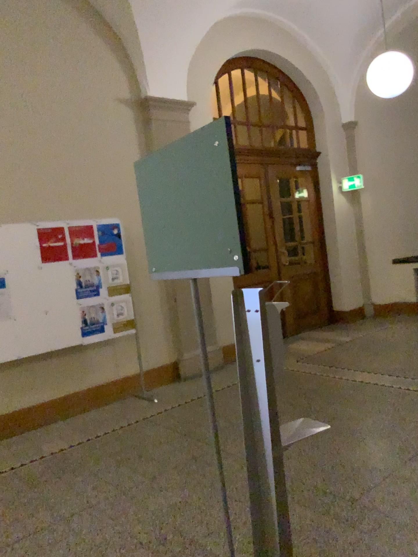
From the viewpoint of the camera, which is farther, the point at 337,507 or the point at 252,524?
the point at 337,507

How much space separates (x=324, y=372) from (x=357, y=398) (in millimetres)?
823

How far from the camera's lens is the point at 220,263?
4.11 feet

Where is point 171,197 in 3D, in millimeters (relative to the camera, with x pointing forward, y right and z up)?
(1403, -108, 224)

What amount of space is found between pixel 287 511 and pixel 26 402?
10.8ft

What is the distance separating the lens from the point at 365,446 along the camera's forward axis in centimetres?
321

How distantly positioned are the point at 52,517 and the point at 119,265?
2.62m

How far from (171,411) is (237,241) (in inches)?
138

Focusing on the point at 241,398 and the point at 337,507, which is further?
the point at 337,507

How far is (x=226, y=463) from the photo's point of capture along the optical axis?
3.08 meters

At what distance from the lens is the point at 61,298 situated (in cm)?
445

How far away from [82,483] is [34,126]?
11.1 feet

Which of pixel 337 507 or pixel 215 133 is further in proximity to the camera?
pixel 337 507

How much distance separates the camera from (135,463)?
338 centimetres

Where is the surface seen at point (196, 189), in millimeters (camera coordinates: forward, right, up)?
(1294, -34, 231)

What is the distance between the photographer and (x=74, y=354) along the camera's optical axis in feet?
15.5

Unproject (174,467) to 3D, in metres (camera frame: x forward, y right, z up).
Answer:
(3.24, -0.23, -1.36)

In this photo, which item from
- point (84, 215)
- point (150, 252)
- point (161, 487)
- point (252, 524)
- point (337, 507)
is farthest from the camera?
point (84, 215)

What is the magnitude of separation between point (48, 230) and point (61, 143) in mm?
1086

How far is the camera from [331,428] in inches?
140

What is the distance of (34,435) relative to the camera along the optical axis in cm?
418

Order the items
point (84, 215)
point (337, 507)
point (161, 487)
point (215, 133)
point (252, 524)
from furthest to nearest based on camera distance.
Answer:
point (84, 215)
point (161, 487)
point (337, 507)
point (252, 524)
point (215, 133)

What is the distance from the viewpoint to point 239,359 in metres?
1.62
